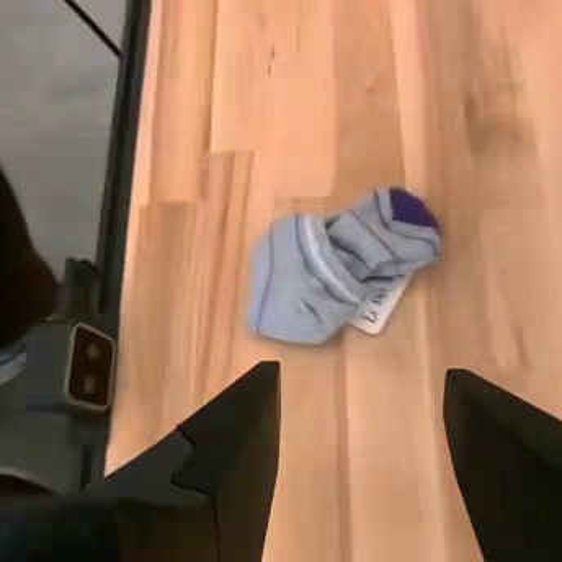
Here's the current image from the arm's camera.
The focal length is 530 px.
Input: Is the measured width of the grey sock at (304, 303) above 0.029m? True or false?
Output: True
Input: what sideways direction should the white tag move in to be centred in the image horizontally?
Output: left
